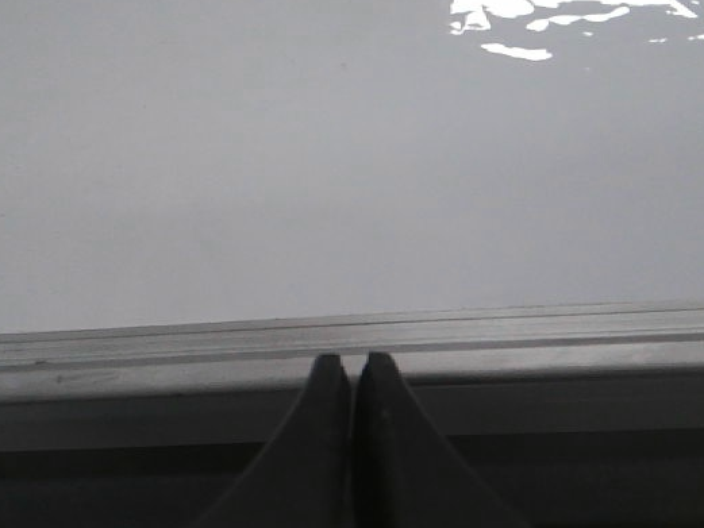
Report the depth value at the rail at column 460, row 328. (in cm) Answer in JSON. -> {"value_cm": 19.8}
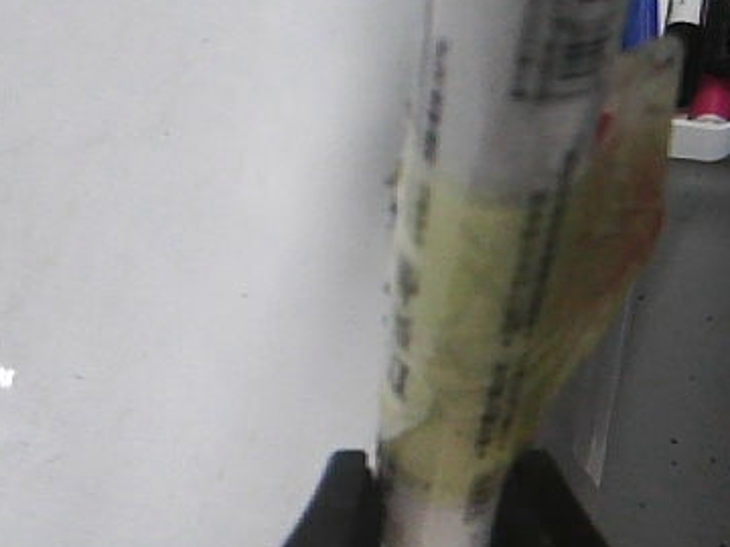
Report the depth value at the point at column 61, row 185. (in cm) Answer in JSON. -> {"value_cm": 18.0}
